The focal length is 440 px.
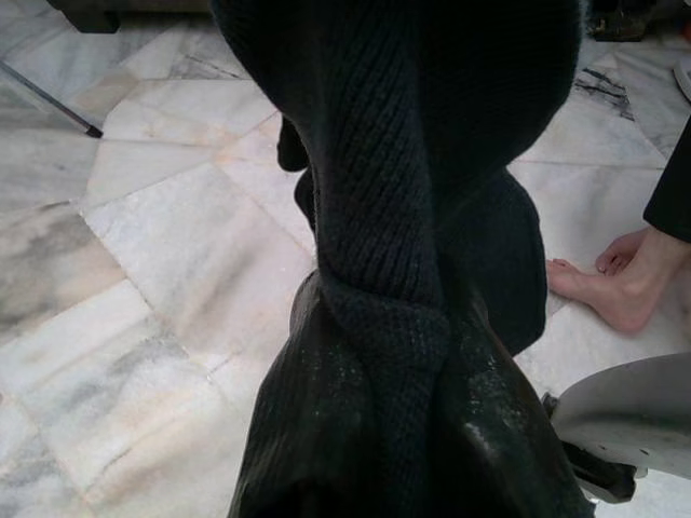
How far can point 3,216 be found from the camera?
102.3cm

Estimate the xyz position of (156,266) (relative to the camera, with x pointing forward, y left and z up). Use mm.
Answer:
(939, 417, -21)

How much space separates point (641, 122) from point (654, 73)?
0.616ft

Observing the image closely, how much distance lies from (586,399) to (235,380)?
0.624 meters

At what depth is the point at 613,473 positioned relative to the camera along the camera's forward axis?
35.8 cm

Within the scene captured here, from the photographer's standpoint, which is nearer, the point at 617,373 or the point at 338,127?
the point at 338,127

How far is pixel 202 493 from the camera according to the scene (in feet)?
2.380

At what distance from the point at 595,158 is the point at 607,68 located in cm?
32.1

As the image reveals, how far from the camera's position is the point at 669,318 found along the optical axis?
0.856 meters

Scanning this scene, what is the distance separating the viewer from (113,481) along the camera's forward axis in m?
0.742

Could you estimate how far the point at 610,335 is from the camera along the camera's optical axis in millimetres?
842

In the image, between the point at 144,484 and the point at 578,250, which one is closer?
the point at 144,484

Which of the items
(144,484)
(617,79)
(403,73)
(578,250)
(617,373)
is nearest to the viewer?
(403,73)

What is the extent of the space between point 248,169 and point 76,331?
506 mm

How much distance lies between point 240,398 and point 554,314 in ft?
2.044

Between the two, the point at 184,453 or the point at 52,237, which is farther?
the point at 52,237

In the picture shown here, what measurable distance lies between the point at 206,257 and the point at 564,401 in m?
0.755

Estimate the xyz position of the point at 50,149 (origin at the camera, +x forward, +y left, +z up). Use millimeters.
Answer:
(1117, 769, 274)

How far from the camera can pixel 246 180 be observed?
3.396 feet

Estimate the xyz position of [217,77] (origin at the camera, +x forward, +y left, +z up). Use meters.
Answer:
(1.213, 0.368, 0.498)

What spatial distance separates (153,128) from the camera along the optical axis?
3.708ft

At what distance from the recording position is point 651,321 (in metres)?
0.855

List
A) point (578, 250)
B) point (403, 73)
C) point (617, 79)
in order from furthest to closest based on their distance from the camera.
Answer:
point (617, 79) → point (578, 250) → point (403, 73)
